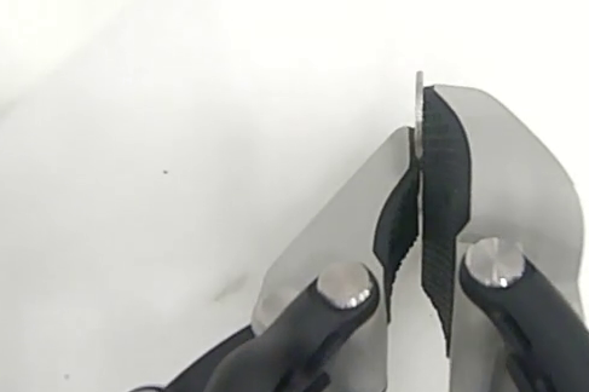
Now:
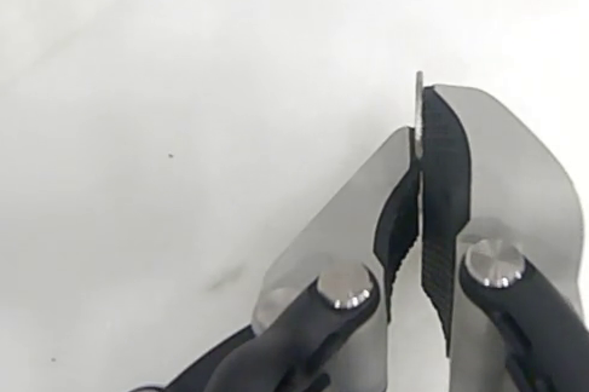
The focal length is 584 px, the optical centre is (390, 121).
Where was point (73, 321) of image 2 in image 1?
out of view
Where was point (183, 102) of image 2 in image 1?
out of view
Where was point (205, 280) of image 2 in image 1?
out of view
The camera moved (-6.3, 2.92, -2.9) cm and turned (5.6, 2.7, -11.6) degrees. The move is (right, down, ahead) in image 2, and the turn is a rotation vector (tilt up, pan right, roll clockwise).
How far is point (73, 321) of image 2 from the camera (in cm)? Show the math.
Match in image 1: out of view, so can't triangulate
Estimated depth ≈ 12.4 cm
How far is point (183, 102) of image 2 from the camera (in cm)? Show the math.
Match in image 1: out of view, so can't triangulate
Estimated depth ≈ 13.6 cm
